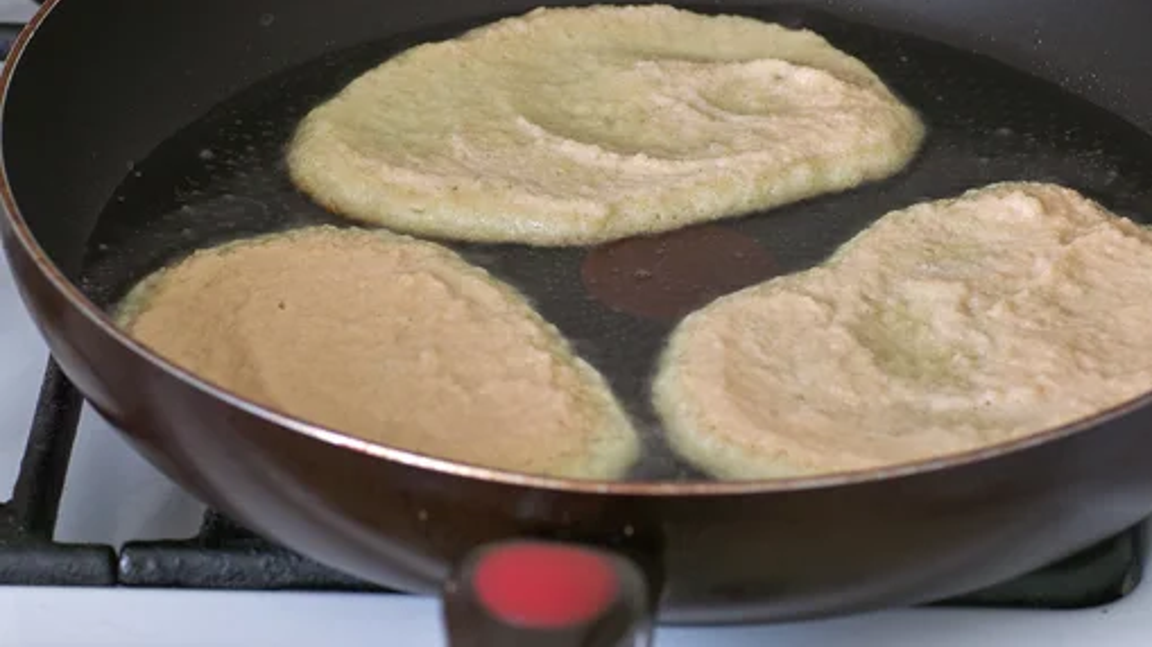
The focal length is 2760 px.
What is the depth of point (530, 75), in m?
0.601
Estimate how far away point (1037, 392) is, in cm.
50.4
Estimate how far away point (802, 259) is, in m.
0.554
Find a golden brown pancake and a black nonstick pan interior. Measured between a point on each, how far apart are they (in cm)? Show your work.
Golden brown pancake: pixel (600, 130), depth: about 59.0 cm
Black nonstick pan interior: pixel (682, 261), depth: about 55.2 cm
Difference across the image: about 3.2 cm
Depth difference = 59.0 - 55.2 = 3.8 cm
Distance = sqrt(difference across the image^2 + depth difference^2) = sqrt(3.2^2 + 3.8^2) = 5.0 cm
